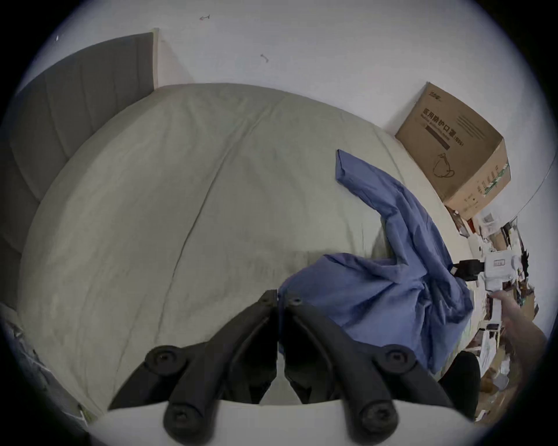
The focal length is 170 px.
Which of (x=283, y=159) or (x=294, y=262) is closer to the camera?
(x=294, y=262)

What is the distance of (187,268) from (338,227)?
0.759 ft

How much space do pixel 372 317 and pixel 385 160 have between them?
0.539 metres

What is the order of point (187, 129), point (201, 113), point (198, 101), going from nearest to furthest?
point (187, 129), point (201, 113), point (198, 101)

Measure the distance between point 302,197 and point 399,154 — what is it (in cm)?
69.4

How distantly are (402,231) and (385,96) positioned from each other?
91.3cm

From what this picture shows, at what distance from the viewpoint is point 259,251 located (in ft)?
0.688

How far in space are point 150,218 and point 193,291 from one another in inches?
4.96

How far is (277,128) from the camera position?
39.5cm

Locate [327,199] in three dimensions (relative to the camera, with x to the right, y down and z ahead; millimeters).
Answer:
(88, -45, 291)

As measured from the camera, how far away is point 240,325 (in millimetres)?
68

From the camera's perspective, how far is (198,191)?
9.22 inches

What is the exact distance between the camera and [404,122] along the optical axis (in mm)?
745

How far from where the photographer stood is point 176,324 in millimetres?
137

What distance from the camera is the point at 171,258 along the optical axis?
0.174m

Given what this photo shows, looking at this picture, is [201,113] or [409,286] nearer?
[409,286]

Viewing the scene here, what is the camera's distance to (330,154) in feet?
1.265

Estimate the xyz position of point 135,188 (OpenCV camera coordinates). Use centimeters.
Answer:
(-24.5, -6.1, 20.8)

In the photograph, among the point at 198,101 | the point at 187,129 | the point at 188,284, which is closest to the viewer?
the point at 188,284

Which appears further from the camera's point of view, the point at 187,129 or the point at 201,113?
the point at 201,113

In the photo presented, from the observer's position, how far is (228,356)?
0.047 meters

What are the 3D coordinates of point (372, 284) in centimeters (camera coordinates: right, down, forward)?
(13.5, 8.8, 20.4)

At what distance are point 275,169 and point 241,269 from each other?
195 mm
